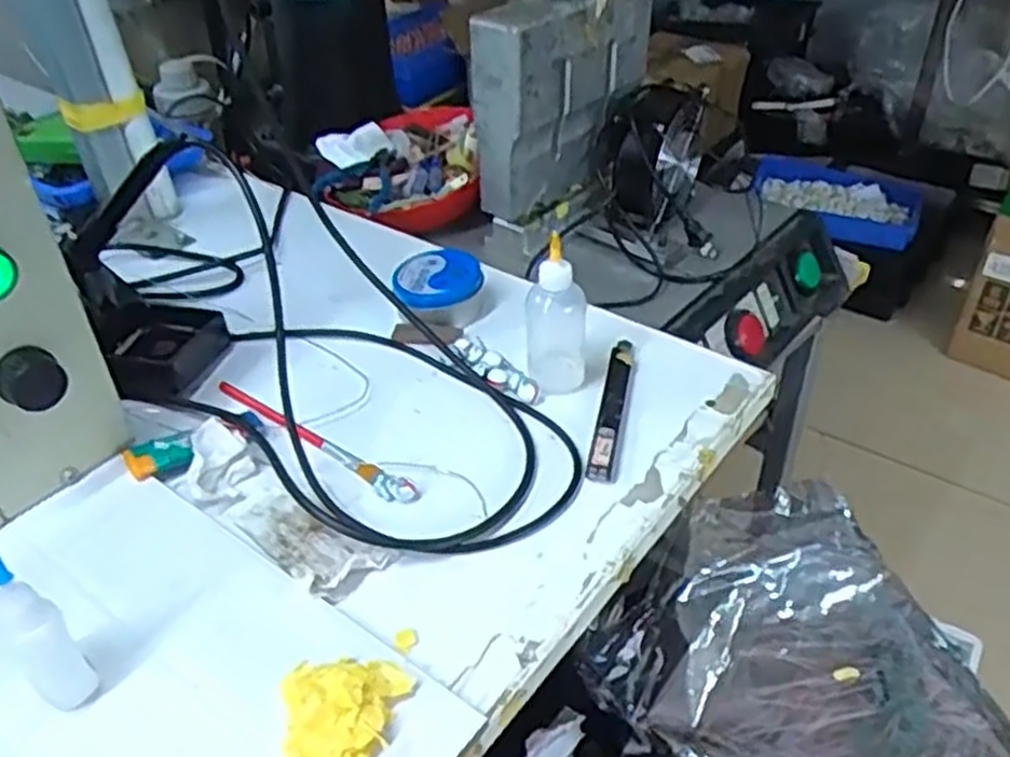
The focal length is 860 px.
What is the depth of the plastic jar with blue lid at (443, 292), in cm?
63.8
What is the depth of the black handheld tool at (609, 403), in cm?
54.6
